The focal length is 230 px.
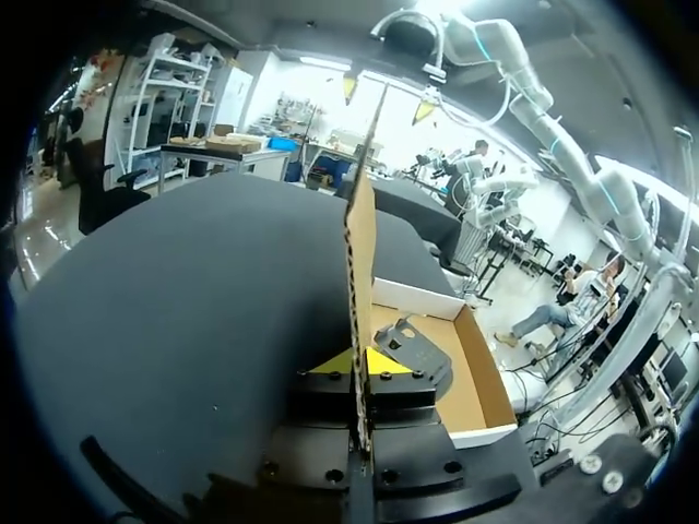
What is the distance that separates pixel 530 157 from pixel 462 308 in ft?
16.969

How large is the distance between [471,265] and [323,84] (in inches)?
169.07

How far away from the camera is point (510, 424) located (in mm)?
154

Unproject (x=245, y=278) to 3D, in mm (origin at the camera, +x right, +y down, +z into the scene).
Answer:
(-147, 11, 271)

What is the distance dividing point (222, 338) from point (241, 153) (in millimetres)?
1325

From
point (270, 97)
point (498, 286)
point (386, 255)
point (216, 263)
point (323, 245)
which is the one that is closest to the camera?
point (216, 263)

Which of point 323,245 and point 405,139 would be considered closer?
point 323,245

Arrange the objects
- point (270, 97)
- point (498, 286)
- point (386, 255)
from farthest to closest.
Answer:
point (270, 97), point (498, 286), point (386, 255)

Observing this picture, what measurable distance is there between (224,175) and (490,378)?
33.47 inches

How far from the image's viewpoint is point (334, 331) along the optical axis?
0.250 meters

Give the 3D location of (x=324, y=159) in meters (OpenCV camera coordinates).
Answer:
(-0.639, -2.030, 3.870)

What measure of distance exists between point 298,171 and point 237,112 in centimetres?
171.6

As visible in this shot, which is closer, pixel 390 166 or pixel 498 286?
pixel 498 286

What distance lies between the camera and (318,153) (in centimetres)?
381.9

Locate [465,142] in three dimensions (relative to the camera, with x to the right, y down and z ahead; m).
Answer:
(2.063, -2.483, 3.637)

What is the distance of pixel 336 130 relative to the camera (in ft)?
12.847

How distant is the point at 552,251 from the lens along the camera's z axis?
432.4 cm

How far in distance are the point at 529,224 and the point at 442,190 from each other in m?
2.632

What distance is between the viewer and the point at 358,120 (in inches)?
152.74

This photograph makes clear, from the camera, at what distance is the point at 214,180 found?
54.9 centimetres

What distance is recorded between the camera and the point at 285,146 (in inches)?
68.29

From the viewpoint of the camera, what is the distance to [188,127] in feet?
6.741

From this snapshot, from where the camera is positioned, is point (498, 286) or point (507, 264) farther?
point (507, 264)
